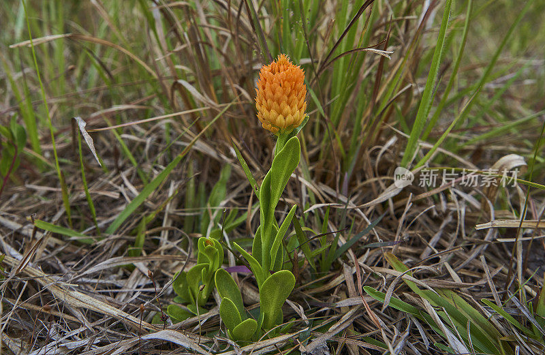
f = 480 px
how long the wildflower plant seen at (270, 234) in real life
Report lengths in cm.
12.0
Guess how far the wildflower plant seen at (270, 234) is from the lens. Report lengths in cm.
21.1
